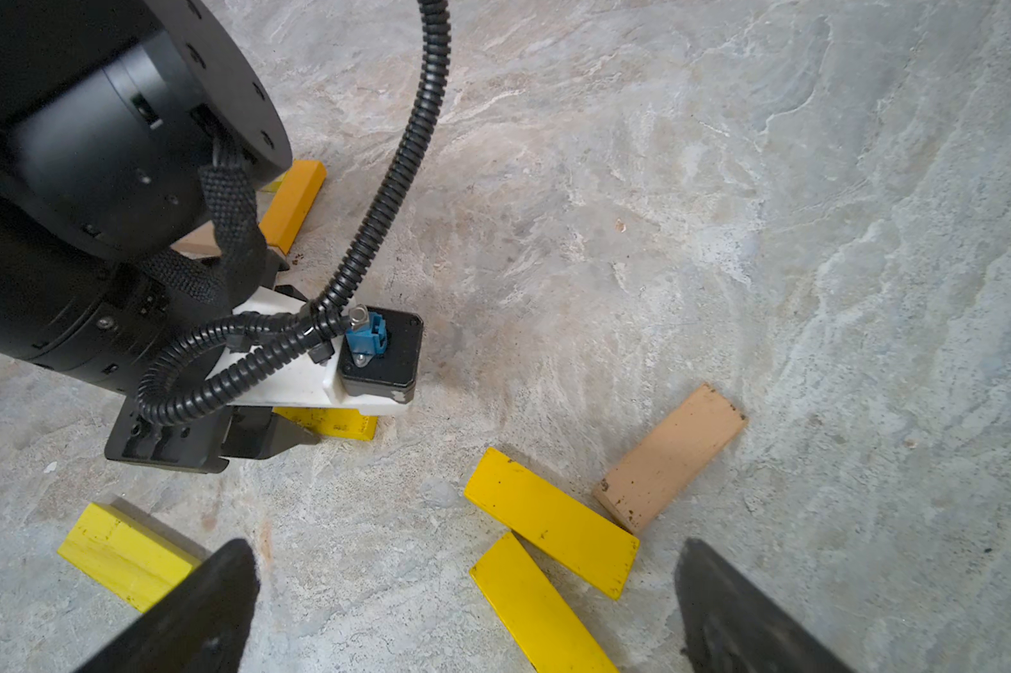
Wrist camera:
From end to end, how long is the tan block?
0.090 m.

